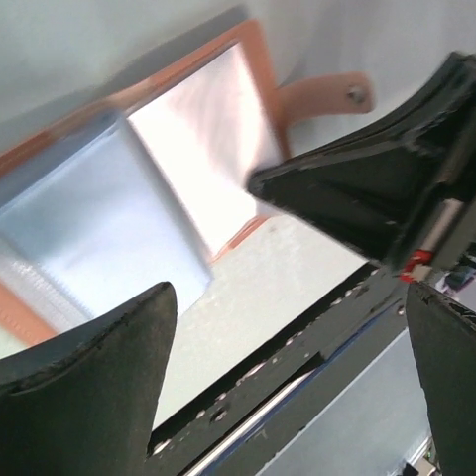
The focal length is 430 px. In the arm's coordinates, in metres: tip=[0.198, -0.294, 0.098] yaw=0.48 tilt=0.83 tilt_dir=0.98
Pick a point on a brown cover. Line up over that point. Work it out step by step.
Brown cover: at (314, 96)
Spot straight below the gripper: (182, 222)
Gap right in the image ~ 0.081 m
Gap up in the image ~ 0.045 m
Image right, in the arm's axes = (cos(yaw), sin(yaw)) = (cos(0.48), sin(0.48)) = (0.887, 0.462)
Image up, in the arm's axes = (-sin(yaw), cos(yaw)) = (-0.462, 0.887)
Move = gap right * image right + gap up * image up = 0.081 * (0.887, 0.462) + 0.045 * (-0.462, 0.887) = (0.051, 0.077) m
Goal = tip + move = (0.198, -0.294) + (0.051, 0.077) = (0.249, -0.217) m
Length of the move = sqrt(0.051**2 + 0.077**2) = 0.092 m
Already lined up (within 0.02 m)? 0.092 >= 0.02, so no
